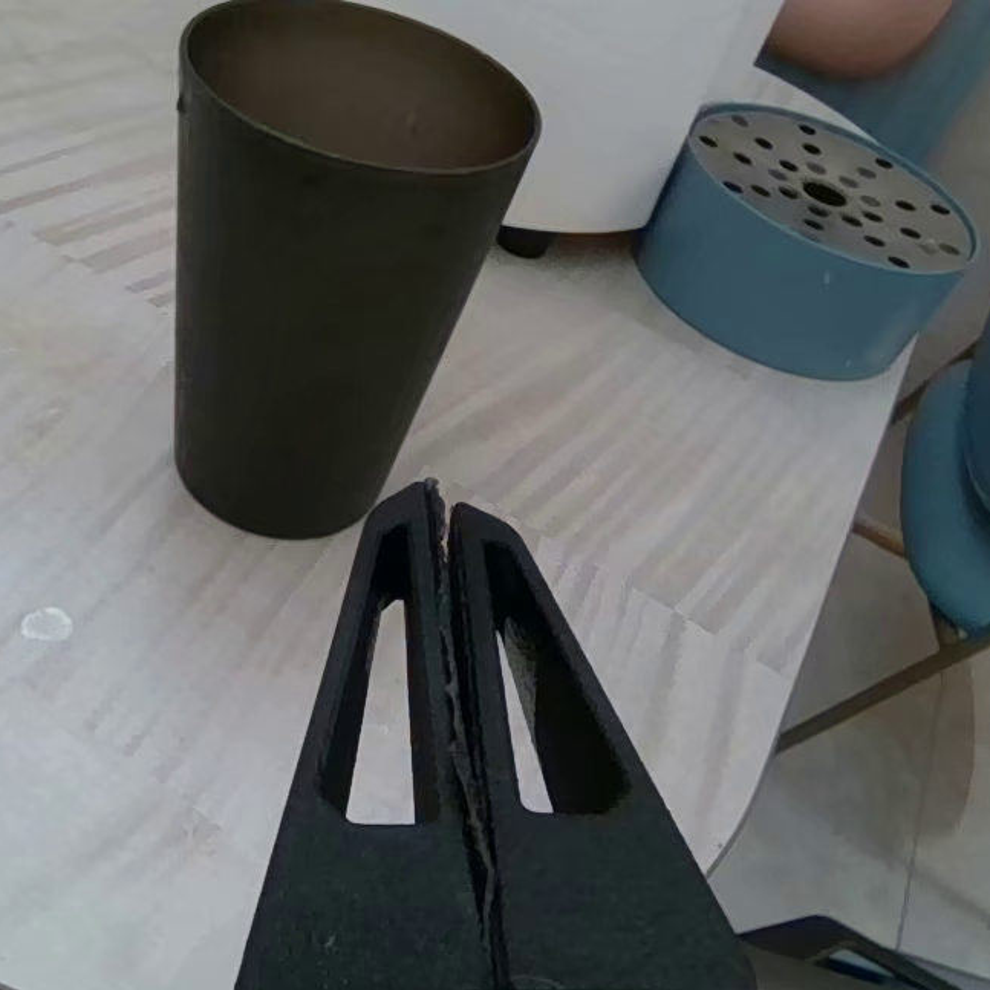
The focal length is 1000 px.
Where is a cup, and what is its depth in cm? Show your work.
Location: (325, 274)
Edges: (176, 268), (479, 271)
Size in pixels = √((479 − 176)² + (271 − 268)²) = 303 px
True size ≈ 7.1 cm
Depth = focal length × true size ÷ size in pixels = 1000 × 7.1 ÷ 303 = 23.4 cm
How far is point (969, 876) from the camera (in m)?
1.144
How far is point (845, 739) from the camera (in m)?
1.239
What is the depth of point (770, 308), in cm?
37.7
